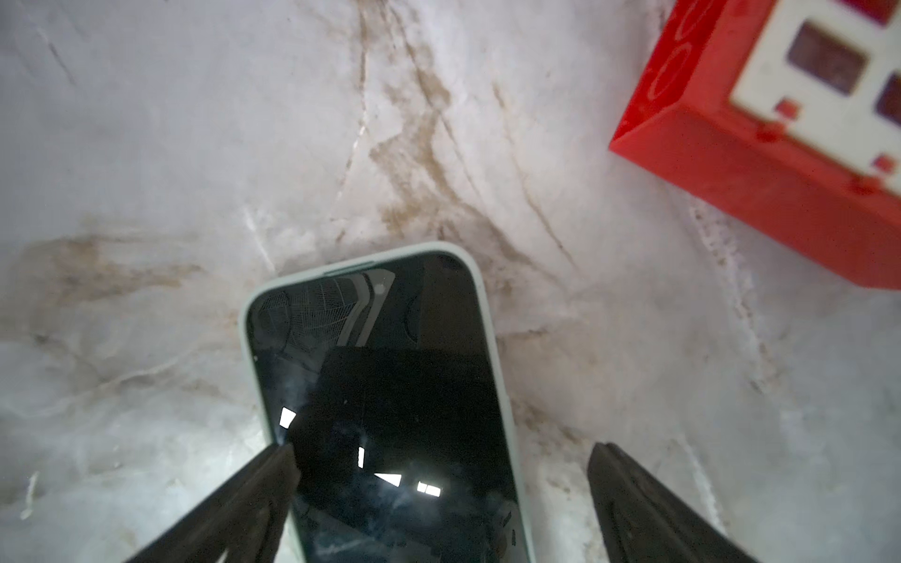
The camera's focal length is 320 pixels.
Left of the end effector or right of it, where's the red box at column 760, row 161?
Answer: right
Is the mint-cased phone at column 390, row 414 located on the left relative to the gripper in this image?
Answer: yes
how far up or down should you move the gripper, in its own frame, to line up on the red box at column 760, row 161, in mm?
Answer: 78 mm up
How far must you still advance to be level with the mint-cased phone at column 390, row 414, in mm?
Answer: around 7 mm
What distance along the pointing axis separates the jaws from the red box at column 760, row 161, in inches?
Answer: around 0.6 in
